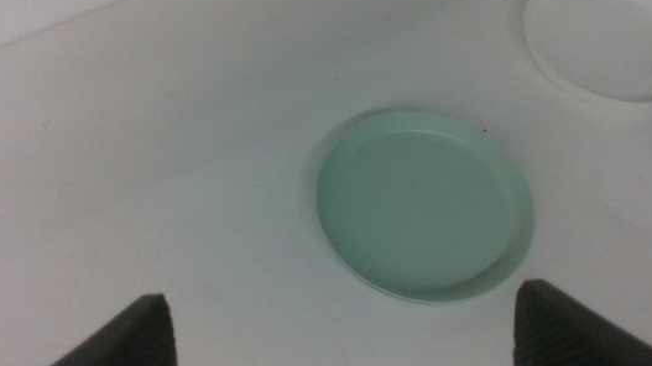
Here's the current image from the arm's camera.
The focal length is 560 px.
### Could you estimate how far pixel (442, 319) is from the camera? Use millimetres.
437 mm

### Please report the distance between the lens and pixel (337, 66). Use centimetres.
58.0 cm

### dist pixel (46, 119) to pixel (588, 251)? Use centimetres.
50.8 cm

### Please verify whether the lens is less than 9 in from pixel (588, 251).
No

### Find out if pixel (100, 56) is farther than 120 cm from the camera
No

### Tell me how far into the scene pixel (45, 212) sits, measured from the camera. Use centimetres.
49.3 cm

